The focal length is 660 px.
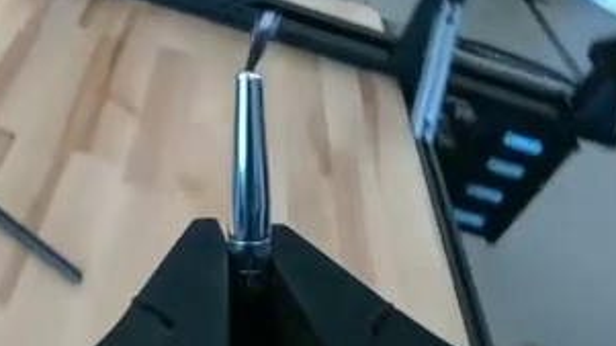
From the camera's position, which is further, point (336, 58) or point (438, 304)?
point (336, 58)

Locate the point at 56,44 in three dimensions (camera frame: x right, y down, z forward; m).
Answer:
(-0.236, -0.121, 0.588)

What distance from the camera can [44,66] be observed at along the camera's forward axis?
55.5 centimetres

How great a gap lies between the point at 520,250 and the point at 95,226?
192.2 centimetres

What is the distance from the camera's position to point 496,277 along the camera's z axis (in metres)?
2.048

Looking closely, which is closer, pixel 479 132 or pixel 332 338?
pixel 332 338

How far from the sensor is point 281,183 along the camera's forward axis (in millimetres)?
567

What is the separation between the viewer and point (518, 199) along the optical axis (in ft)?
2.938

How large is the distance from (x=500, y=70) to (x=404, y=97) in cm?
16.3

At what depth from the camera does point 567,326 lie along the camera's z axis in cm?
200.9

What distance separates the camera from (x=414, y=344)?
71 millimetres

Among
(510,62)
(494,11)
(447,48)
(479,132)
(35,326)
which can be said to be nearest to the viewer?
(35,326)

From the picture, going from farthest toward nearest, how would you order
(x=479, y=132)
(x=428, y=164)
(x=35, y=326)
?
(x=479, y=132) > (x=428, y=164) > (x=35, y=326)

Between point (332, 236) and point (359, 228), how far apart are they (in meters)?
0.031

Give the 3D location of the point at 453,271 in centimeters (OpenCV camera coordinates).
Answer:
(11.4, 7.9, 57.1)

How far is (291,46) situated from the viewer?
759mm

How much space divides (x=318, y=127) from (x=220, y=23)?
0.183 m

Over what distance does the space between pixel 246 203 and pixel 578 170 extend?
2.821m

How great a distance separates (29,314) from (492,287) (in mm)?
1777

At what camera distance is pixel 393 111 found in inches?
28.87

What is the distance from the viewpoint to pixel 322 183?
59.0 centimetres

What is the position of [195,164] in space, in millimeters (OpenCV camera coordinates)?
(-94, -7, 541)

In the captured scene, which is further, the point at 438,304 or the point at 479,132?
the point at 479,132
